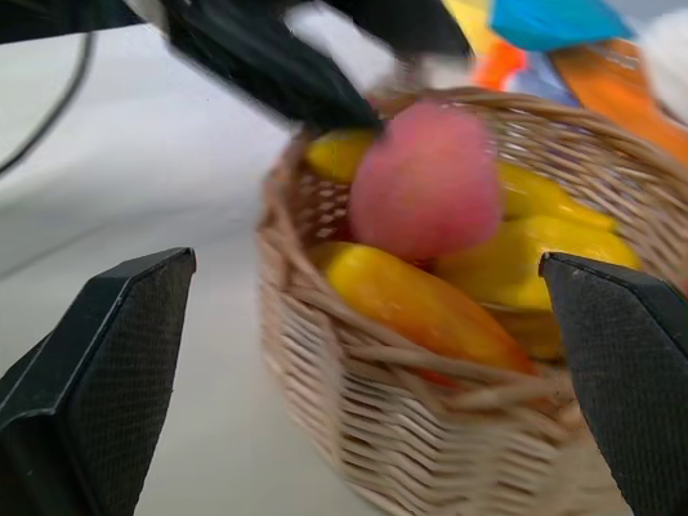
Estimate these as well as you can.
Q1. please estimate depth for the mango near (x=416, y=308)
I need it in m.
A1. About 0.193 metres.

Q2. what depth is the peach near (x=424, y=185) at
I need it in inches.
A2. 8.3 inches or so.

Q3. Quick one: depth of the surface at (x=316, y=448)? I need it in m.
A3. The camera is 0.221 metres from the surface at (x=316, y=448).

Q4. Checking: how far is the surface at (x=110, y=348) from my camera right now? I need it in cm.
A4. Maybe 6.5 centimetres.

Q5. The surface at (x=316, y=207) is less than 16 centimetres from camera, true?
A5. no

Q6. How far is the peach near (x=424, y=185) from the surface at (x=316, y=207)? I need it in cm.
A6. I get 6.2 centimetres.

